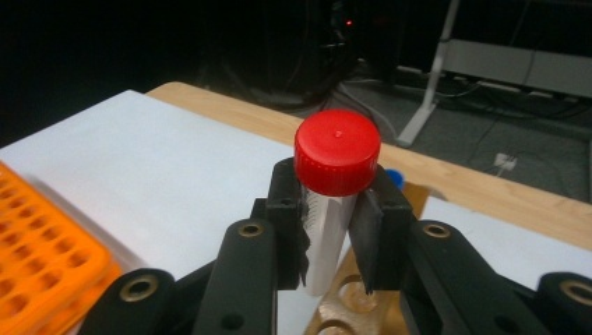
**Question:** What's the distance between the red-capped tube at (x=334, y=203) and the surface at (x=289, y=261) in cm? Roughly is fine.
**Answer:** Roughly 2 cm.

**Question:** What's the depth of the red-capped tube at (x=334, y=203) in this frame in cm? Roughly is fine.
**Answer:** Roughly 7 cm.

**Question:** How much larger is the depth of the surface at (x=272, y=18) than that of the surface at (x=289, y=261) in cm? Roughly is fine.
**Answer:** Roughly 134 cm.

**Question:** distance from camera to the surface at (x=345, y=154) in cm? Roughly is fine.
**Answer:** Roughly 6 cm.

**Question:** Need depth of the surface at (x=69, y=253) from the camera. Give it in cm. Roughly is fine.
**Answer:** Roughly 24 cm.

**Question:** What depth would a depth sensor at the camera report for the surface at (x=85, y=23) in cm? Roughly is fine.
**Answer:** Roughly 104 cm.

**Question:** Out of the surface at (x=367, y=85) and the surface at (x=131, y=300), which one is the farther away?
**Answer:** The surface at (x=367, y=85).

